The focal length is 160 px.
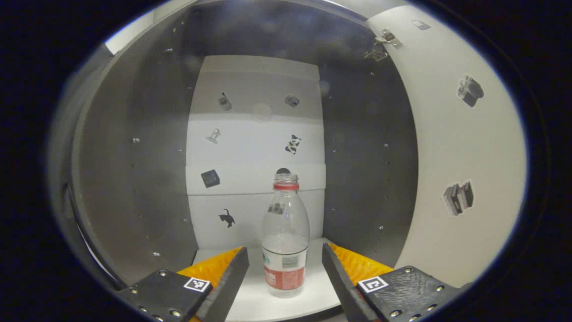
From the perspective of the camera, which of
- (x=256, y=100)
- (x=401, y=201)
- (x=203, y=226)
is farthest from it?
(x=256, y=100)

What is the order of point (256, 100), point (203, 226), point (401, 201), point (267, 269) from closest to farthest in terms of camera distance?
point (267, 269) < point (401, 201) < point (203, 226) < point (256, 100)

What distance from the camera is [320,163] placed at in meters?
0.432

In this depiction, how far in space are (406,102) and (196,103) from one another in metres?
0.443

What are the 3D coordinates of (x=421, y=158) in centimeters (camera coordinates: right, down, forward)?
(18.9, -0.7, 16.6)

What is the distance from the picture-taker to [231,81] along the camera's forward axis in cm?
37.2

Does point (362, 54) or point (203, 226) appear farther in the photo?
point (203, 226)

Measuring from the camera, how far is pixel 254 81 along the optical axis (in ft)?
1.288

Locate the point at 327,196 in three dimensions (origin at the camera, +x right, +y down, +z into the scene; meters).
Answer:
(0.114, 0.108, 0.415)

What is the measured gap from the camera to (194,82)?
31.6cm

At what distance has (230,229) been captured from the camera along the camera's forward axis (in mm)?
349

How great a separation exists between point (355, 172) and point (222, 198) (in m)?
0.308

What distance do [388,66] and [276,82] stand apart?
0.308 metres

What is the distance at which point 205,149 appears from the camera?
34.2 centimetres

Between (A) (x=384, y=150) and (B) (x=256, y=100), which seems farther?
(B) (x=256, y=100)

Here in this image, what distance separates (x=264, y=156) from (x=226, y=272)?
0.319 meters

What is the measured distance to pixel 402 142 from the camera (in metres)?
0.203

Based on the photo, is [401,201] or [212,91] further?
[212,91]

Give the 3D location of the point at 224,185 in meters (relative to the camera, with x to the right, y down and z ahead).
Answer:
(-0.142, 0.064, 0.351)

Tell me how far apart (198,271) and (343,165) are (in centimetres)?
35.5

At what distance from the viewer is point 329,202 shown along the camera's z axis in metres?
0.405

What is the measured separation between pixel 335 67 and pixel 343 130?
8.24 inches

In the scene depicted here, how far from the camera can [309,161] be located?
42.2 centimetres
